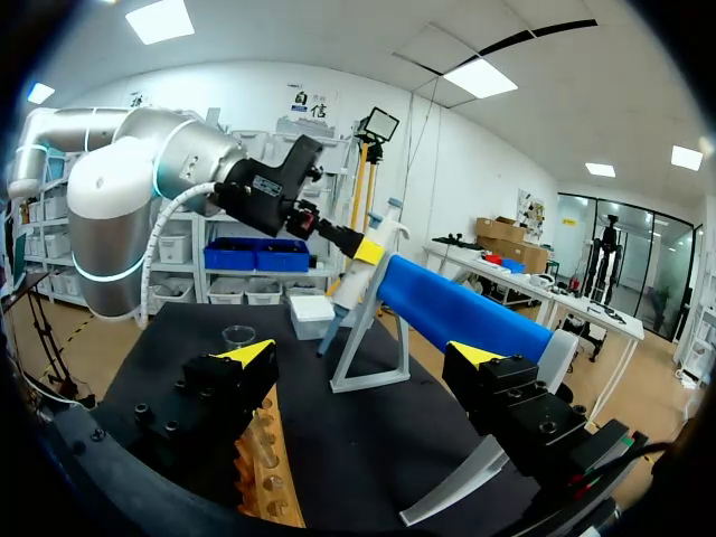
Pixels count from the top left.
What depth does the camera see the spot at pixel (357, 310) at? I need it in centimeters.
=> ~70.7 cm
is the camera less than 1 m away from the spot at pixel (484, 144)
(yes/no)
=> No
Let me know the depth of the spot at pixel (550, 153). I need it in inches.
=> ~110.4 in
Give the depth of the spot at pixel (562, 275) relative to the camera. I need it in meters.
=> ~3.934 m
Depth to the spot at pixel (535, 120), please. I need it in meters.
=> ~2.039 m
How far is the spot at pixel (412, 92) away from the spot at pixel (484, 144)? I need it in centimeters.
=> ~141.2 cm
